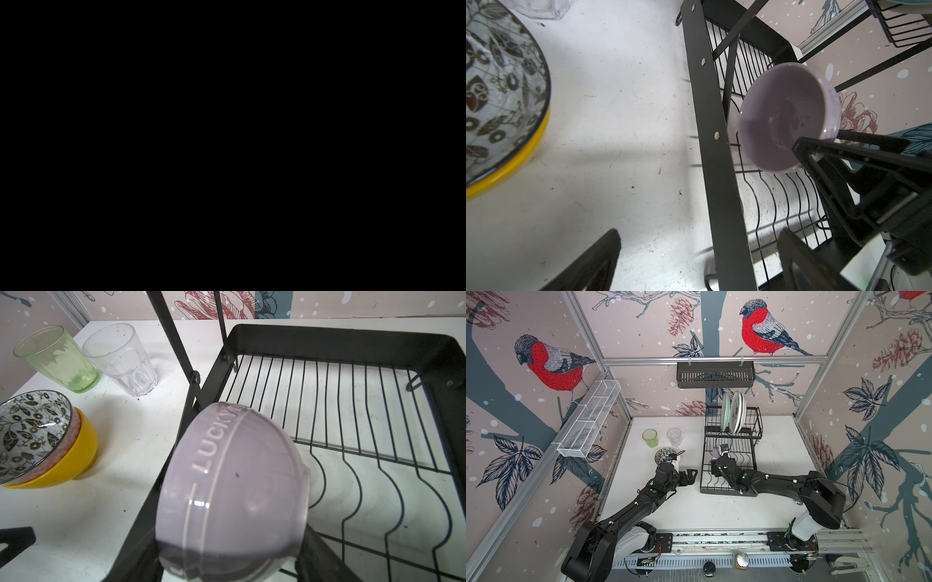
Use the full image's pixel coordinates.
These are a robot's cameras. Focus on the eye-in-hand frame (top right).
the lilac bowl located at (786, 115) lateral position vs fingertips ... right: 12 cm
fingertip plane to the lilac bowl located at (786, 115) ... 15 cm
